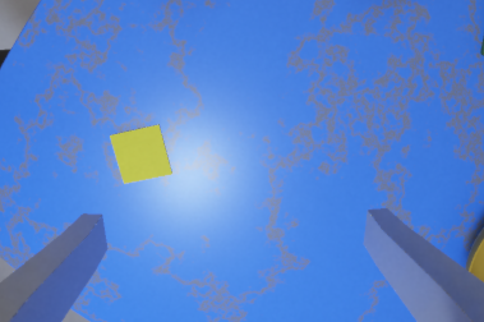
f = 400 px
how much further forward from the gripper tips to the tile seen at <141, 153>
20.2 cm

how much further forward from the gripper tips to the spot at pixel <330, 284>
20.6 cm

how much further forward from the gripper tips to the spot at pixel <38, 247>
20.2 cm

